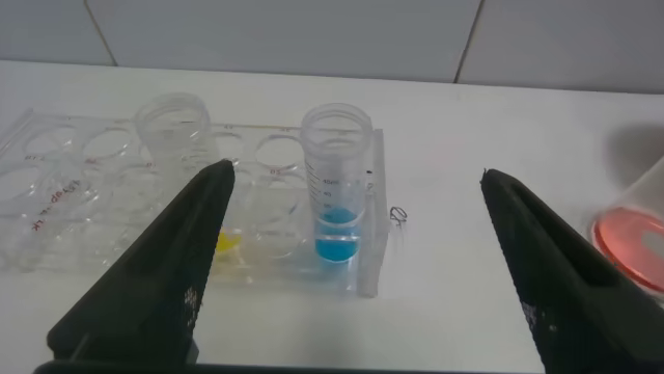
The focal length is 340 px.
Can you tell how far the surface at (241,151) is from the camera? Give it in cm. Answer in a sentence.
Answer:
The surface at (241,151) is at a depth of 31 cm.
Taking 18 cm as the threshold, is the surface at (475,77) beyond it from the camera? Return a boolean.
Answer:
True
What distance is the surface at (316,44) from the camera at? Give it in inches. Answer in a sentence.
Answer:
From the viewpoint of this photo, the surface at (316,44) is 14 in away.
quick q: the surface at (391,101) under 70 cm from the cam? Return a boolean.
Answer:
True
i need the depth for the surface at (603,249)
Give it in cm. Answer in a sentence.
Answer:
The depth of the surface at (603,249) is 25 cm.
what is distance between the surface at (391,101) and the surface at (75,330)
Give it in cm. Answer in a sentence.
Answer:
The distance separating the surface at (391,101) and the surface at (75,330) is roughly 34 cm.
